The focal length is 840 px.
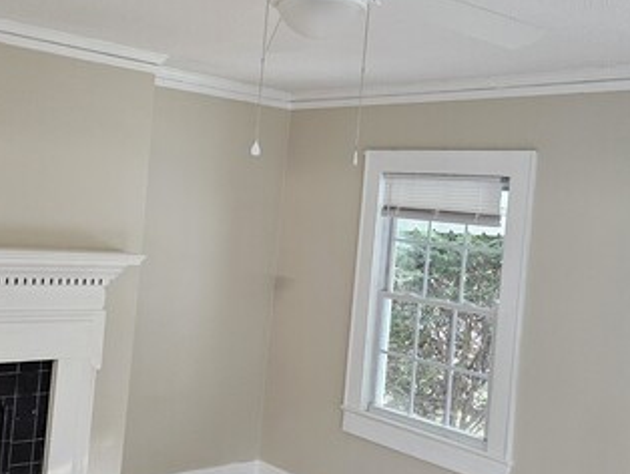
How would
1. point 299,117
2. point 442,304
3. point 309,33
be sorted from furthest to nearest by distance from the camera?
point 299,117 → point 442,304 → point 309,33

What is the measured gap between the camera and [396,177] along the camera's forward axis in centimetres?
450

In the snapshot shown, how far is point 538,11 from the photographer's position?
8.71ft

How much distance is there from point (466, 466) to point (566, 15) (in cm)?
223

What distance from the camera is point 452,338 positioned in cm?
421

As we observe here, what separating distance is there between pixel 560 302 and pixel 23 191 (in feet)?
7.92

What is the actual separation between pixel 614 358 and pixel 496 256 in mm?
789

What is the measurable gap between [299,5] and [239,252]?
3.22m

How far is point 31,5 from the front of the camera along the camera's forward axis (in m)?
3.22

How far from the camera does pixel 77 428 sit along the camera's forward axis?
12.8 feet

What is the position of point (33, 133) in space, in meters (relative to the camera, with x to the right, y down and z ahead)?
(-1.25, -0.46, 3.75)

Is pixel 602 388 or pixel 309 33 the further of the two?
pixel 602 388

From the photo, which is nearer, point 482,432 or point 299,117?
point 482,432

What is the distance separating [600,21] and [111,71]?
227cm

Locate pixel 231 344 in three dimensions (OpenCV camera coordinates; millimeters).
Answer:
(-485, 626, 4978)

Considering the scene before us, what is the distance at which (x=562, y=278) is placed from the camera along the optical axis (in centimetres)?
369

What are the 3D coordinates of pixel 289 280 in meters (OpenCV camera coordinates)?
(-0.15, 0.26, 5.06)

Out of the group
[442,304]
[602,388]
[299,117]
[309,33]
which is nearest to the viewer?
[309,33]

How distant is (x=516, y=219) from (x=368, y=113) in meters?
1.16

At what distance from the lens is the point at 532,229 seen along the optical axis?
3.81 m

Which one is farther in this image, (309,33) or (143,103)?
(143,103)

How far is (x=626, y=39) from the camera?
2.94 meters

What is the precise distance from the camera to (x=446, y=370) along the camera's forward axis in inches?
166
